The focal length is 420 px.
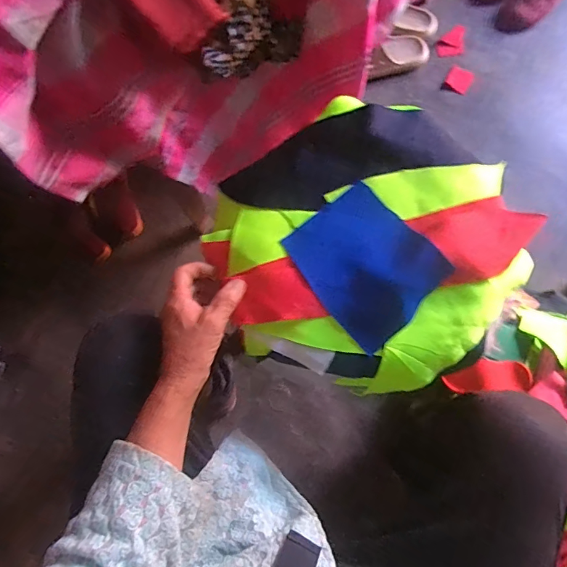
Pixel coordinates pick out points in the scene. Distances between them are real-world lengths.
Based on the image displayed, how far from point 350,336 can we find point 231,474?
0.188 metres

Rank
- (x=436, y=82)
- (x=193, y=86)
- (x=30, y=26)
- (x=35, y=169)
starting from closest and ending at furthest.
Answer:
(x=30, y=26) → (x=35, y=169) → (x=193, y=86) → (x=436, y=82)

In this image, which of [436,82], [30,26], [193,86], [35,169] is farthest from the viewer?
[436,82]

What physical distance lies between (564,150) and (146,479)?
104.3 cm

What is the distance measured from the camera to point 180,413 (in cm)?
39.1

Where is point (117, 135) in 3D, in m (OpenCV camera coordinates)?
(-0.203, -0.181, 0.519)

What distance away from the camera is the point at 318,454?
2.699 ft

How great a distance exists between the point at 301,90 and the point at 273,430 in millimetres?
620

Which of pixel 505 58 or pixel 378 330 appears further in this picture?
pixel 505 58

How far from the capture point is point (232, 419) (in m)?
0.827

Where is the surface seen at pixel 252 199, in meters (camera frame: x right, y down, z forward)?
(-0.034, -0.093, 0.474)

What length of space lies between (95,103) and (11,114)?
0.294 feet

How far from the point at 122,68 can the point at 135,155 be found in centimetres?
11.7

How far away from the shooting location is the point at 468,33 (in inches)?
39.80

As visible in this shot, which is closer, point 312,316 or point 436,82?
point 312,316

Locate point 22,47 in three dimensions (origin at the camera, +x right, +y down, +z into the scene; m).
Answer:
(-0.242, -0.219, 0.394)

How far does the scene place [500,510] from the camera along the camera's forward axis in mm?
407

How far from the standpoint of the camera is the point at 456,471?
1.495ft

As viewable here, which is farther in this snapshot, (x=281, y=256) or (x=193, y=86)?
(x=193, y=86)

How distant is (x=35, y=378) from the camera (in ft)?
2.871

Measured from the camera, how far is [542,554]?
37.5 centimetres

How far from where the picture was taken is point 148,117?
530 mm

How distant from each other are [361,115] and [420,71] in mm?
642
